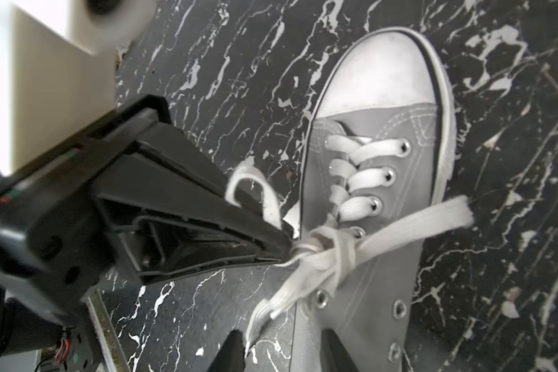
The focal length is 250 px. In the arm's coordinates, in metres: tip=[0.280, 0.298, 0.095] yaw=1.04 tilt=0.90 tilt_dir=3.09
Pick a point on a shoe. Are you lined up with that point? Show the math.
Shoe: pixel (378, 156)
Where the gripper would land if it went straight down: (296, 343)
Gap right in the image ≈ 0.031 m
Gap up in the image ≈ 0.079 m
Image right, in the arm's axes = (cos(yaw), sin(yaw)) = (cos(1.04), sin(1.04)) = (0.506, 0.862)
Image up, in the arm's axes = (-sin(yaw), cos(yaw)) = (-0.862, 0.506)
Move = gap right × image right + gap up × image up = 0.031 × (0.506, 0.862) + 0.079 × (-0.862, 0.506) = (-0.052, 0.067) m
New position = tip + move = (0.280, 0.298) + (-0.052, 0.067) = (0.228, 0.365) m
Distance to move = √((-0.052)² + 0.067²) = 0.085 m
Lined up (within 0.02 m)? 0.085 ≥ 0.02, so no
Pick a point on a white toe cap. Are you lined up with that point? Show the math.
White toe cap: pixel (380, 77)
Where the gripper would land if it went straight down: (296, 343)
Gap right in the image ≈ 0.038 m
Gap up in the image ≈ 0.123 m
Image right, in the arm's axes = (cos(yaw), sin(yaw)) = (cos(1.04), sin(1.04)) = (0.506, 0.862)
Image up, in the arm's axes = (-sin(yaw), cos(yaw)) = (-0.862, 0.506)
Move = gap right × image right + gap up × image up = 0.038 × (0.506, 0.862) + 0.123 × (-0.862, 0.506) = (-0.087, 0.095) m
New position = tip + move = (0.280, 0.298) + (-0.087, 0.095) = (0.193, 0.393) m
Distance to move = √((-0.087)² + 0.095²) = 0.129 m
Lined up (within 0.02 m)? 0.129 ≥ 0.02, so no
